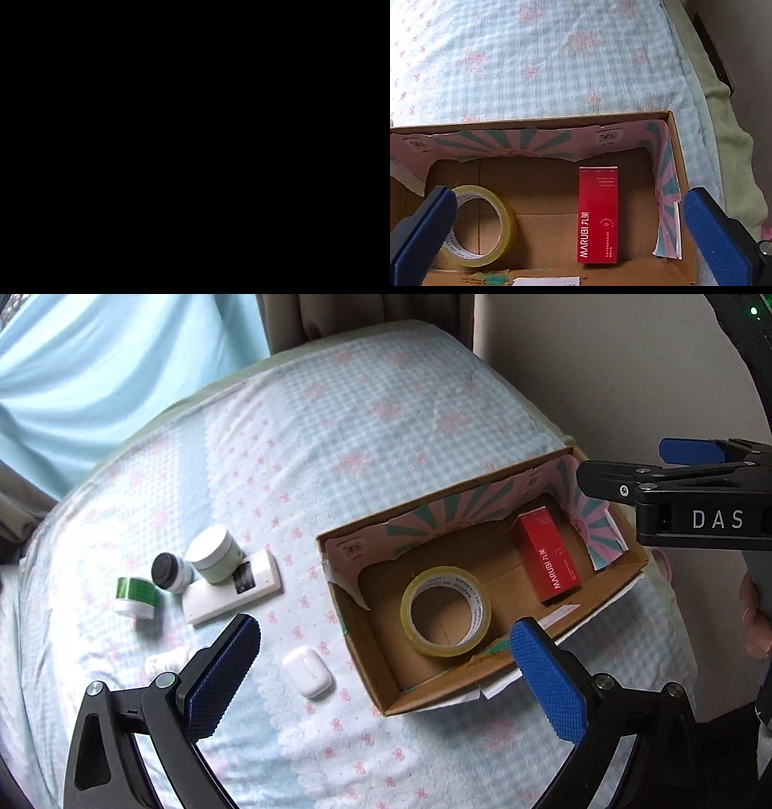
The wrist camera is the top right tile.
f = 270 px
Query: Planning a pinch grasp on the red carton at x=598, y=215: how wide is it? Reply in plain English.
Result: The real-world width of the red carton at x=598, y=215 is close to 4.1 centimeters.
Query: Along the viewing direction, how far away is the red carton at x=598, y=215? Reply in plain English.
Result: From where the picture was taken, the red carton at x=598, y=215 is about 26.0 centimeters away.
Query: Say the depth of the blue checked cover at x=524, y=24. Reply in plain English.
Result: The blue checked cover at x=524, y=24 sits 41.7 centimeters from the camera.
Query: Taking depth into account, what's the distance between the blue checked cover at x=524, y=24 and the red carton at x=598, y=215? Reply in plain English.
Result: Measured point to point, the blue checked cover at x=524, y=24 and the red carton at x=598, y=215 are 31.1 centimeters apart.
